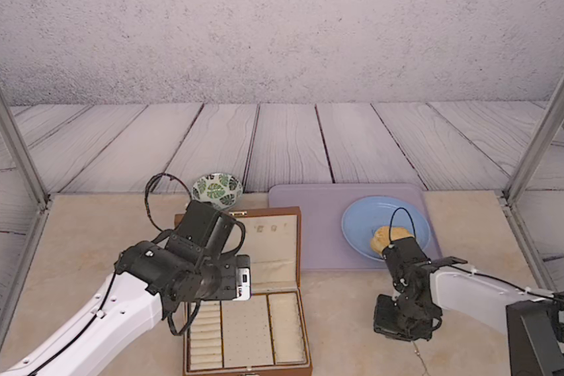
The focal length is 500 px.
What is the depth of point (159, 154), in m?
1.180
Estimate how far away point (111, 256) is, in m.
1.130
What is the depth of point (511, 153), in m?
1.183
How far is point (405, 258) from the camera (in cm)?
81.7
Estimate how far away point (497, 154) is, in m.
1.183
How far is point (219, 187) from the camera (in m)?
1.220
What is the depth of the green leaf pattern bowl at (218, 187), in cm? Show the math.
Real span ≈ 11.7 cm
Edges: (195, 178), (240, 196)
Span in the image = √((240 - 195)² + (196 - 178)²) = 48 px
Depth = focal length · real span / span in the image = 500 · 11.7 / 48 = 121.9 cm
